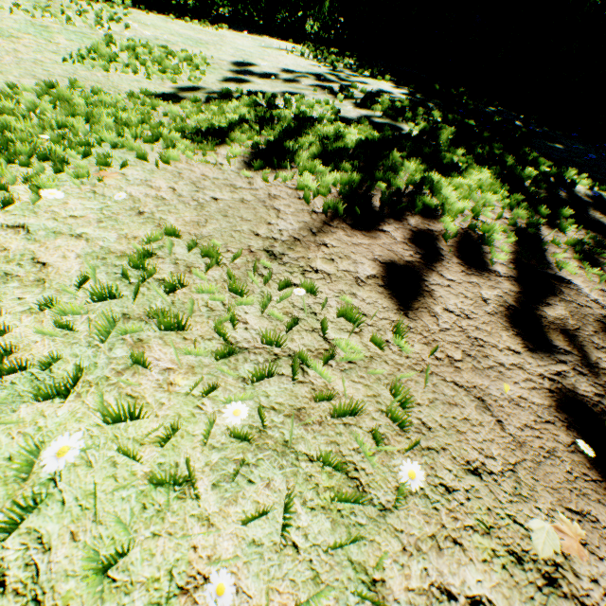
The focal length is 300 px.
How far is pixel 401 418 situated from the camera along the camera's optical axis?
3.31 ft

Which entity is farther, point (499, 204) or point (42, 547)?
point (499, 204)

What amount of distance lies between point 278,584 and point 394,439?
507 millimetres

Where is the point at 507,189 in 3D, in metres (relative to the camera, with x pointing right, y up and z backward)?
(1.90, 1.05, -2.81)

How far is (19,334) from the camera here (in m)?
1.05

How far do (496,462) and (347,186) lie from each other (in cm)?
189

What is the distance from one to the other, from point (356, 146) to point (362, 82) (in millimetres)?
3715

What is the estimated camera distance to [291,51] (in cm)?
643

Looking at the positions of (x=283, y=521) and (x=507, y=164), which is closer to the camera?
(x=283, y=521)

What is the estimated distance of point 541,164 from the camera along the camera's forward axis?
3.69 m

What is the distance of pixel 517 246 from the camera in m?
2.27

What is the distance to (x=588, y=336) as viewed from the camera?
1665 mm

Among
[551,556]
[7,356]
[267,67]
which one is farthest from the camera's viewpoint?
[267,67]

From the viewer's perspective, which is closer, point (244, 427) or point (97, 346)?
point (244, 427)

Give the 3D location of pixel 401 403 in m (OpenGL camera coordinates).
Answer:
(0.35, -0.36, -1.08)

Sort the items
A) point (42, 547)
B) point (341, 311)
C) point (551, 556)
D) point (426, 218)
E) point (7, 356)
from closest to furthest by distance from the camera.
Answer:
point (42, 547) < point (551, 556) < point (7, 356) < point (341, 311) < point (426, 218)

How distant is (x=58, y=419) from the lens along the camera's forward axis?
884mm

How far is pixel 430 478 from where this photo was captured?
929 millimetres

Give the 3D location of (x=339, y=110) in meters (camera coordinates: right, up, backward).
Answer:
(0.42, 2.24, -3.52)

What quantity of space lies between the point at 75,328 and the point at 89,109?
2.37 meters

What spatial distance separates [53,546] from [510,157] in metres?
4.95

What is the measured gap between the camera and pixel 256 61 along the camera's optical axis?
5.15 m

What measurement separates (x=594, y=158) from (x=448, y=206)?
438cm
